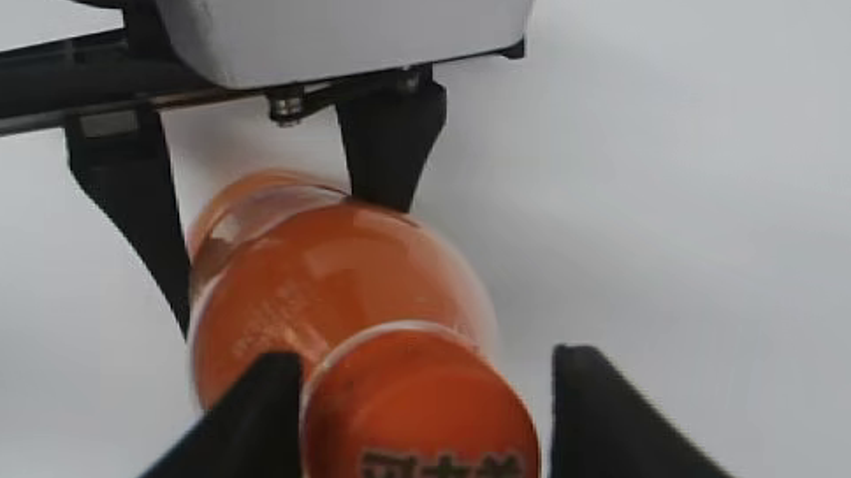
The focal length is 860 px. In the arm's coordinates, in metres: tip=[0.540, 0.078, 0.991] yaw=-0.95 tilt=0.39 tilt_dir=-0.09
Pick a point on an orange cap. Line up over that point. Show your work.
Orange cap: at (421, 436)
Spot straight below the gripper: (433, 417)
Gap right in the image ≈ -0.005 m
Gap up in the image ≈ 0.003 m
Image right, in the arm's axes = (cos(yaw), sin(yaw)) = (cos(-0.95), sin(-0.95)) = (0.582, -0.813)
Image up, in the arm's axes = (-sin(yaw), cos(yaw)) = (0.813, 0.582)
Move = gap right * image right + gap up * image up = -0.005 * (0.582, -0.813) + 0.003 * (0.813, 0.582) = (0.000, 0.006) m
New position = tip + move = (0.540, 0.078) + (0.000, 0.006) = (0.540, 0.084) m
Length of the move = sqrt(0.000^2 + 0.006^2) = 0.006 m
Already lined up (within 0.02 m)? 0.006 < 0.02, so yes
